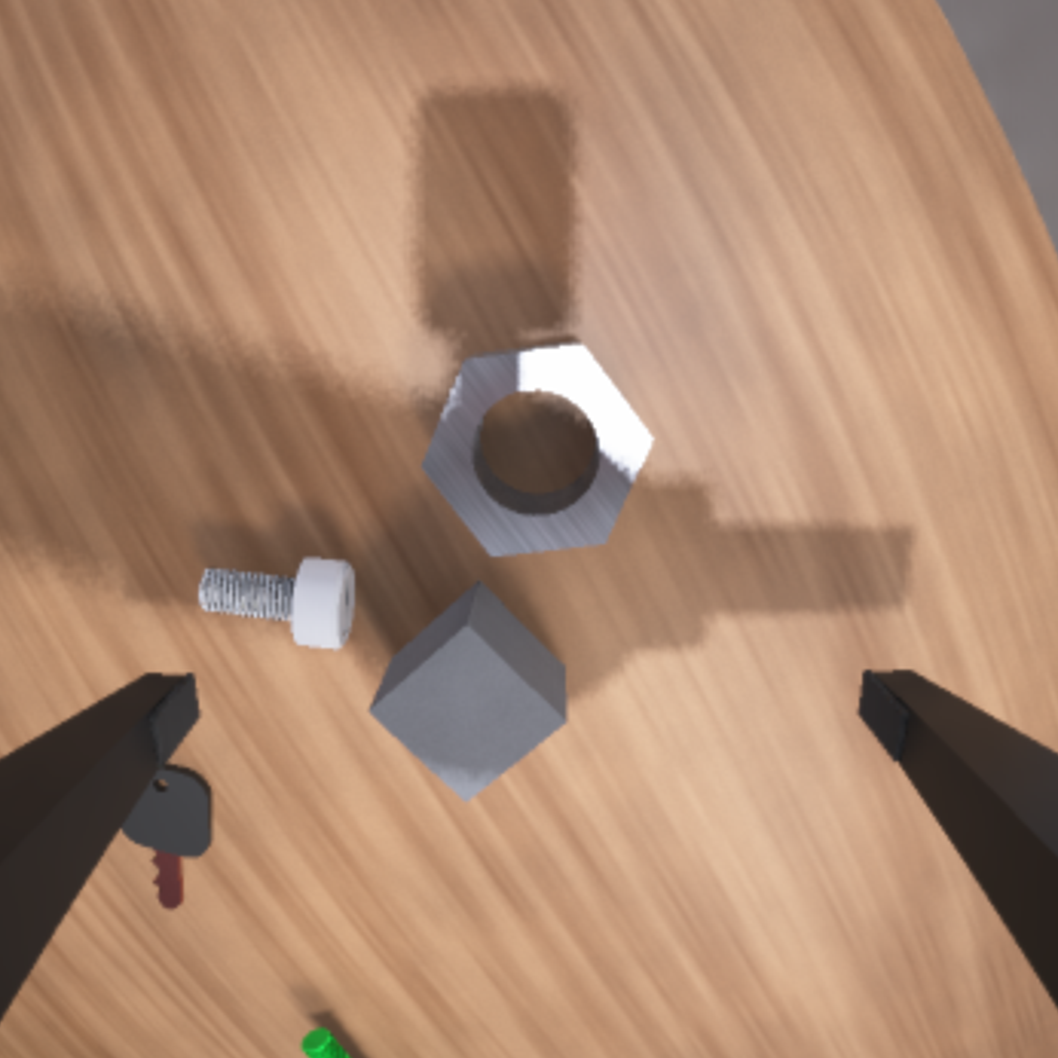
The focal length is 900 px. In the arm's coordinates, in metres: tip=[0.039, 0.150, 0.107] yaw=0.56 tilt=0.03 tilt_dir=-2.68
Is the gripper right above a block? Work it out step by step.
Block: pixel (472, 692)
Where the gripper would land: (536, 586)
Error right in the picture ≈ -0.012 m
Error up in the picture ≈ -0.014 m
Picture right, in the arm's axes = (cos(yaw), sin(yaw)) = (cos(0.56), sin(0.56)) = (0.847, 0.531)
Picture up, in the arm's axes = (-sin(yaw), cos(yaw)) = (-0.531, 0.847)
Move = error right × picture right + error up × picture up = -0.012 × (0.847, 0.531) + (-0.014) × (-0.531, 0.847) = (-0.003, -0.018) m
Target = tip + move = (0.039, 0.150) + (-0.003, -0.018) = (0.036, 0.132) m
Distance to move = √((-0.003)² + (-0.018)²) = 0.018 m
Lined up (within 0.02 m)? 0.018 < 0.02, so yes
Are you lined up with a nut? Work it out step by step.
Nut: pixel (536, 512)
Where the gripper would land: (536, 586)
Error right in the picture ≈ 0.000 m
Error up in the picture ≈ 0.020 m
Picture right, in the arm's axes = (cos(yaw), sin(yaw)) = (cos(0.56), sin(0.56)) = (0.847, 0.531)
Picture up, in the arm's axes = (-sin(yaw), cos(yaw)) = (-0.531, 0.847)
Move = error right × picture right + error up × picture up = 0.000 × (0.847, 0.531) + 0.020 × (-0.531, 0.847) = (-0.011, 0.017) m
Target = tip + move = (0.039, 0.150) + (-0.011, 0.017) = (0.028, 0.167) m
Distance to move = √((-0.011)² + 0.017²) = 0.02025 m
Lined up (within 0.02 m)? 0.02025 ≥ 0.02, so no
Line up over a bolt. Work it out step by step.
Bolt: pixel (301, 600)
Where the gripper would land: (536, 586)
Error right in the picture ≈ -0.047 m
Error up in the picture ≈ 0.001 m
Picture right, in the arm's axes = (cos(yaw), sin(yaw)) = (cos(0.56), sin(0.56)) = (0.847, 0.531)
Picture up, in the arm's axes = (-sin(yaw), cos(yaw)) = (-0.531, 0.847)
Move = error right × picture right + error up × picture up = -0.047 × (0.847, 0.531) + 0.001 × (-0.531, 0.847) = (-0.040, -0.024) m
Target = tip + move = (0.039, 0.150) + (-0.040, -0.024) = (-0.001, 0.126) m
Distance to move = √((-0.040)² + (-0.024)²) = 0.047 m
Lined up before the move (within 0.02 m)? 0.047 ≥ 0.02, so no
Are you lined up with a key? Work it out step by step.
Key: pixel (172, 827)
Where the gripper would land: (536, 586)
Error right in the picture ≈ -0.094 m
Error up in the picture ≈ -0.067 m
Picture right, in the arm's axes = (cos(yaw), sin(yaw)) = (cos(0.56), sin(0.56)) = (0.847, 0.531)
Picture up, in the arm's axes = (-sin(yaw), cos(yaw)) = (-0.531, 0.847)
Move = error right × picture right + error up × picture up = -0.094 × (0.847, 0.531) + (-0.067) × (-0.531, 0.847) = (-0.044, -0.107) m
Target = tip + move = (0.039, 0.150) + (-0.044, -0.107) = (-0.005, 0.043) m
Distance to move = √((-0.044)² + (-0.107)²) = 0.116 m
Lined up (within 0.02 m)? 0.116 ≥ 0.02, so no
